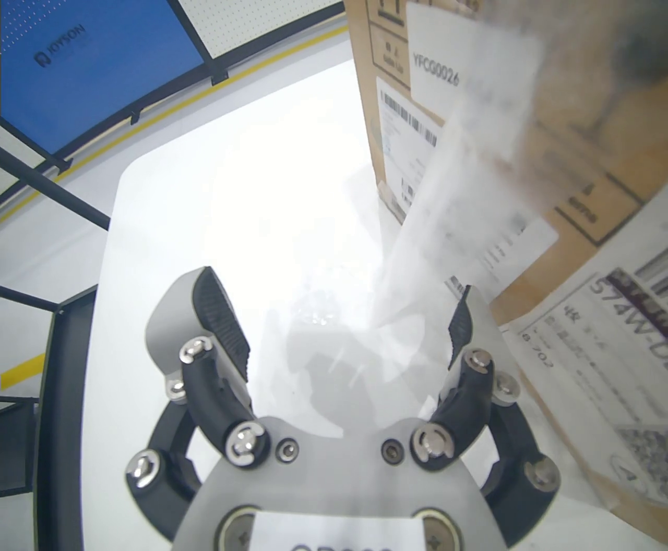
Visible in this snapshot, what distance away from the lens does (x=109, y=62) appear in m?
1.476

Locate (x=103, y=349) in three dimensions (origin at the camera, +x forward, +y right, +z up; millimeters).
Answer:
(209, -210, -65)

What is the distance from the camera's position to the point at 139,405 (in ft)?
0.590

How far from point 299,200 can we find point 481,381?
198mm

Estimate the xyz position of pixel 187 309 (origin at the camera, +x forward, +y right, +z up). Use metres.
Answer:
(0.077, -0.048, -0.011)

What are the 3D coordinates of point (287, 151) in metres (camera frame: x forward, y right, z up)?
(0.255, -0.055, 0.129)

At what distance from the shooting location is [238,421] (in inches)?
2.47

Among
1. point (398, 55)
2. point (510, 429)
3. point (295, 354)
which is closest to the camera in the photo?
point (510, 429)

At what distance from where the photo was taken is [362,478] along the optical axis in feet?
0.178

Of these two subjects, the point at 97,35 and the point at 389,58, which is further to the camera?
the point at 97,35

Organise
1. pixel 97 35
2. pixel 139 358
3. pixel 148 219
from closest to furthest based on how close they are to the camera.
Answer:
pixel 139 358 < pixel 148 219 < pixel 97 35

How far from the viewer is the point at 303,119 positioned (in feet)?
0.881

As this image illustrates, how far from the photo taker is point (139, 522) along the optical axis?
147mm

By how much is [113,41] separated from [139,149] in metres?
0.668

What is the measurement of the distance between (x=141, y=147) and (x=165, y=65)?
603 millimetres

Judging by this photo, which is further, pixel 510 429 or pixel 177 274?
pixel 177 274

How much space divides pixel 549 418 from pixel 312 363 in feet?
0.440

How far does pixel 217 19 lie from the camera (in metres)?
1.510

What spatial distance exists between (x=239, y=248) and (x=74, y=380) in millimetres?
616

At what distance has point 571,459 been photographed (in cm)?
11.2

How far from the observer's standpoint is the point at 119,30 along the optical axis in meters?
1.359

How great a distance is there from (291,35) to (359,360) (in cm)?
243.5

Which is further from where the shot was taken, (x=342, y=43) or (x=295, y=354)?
(x=342, y=43)
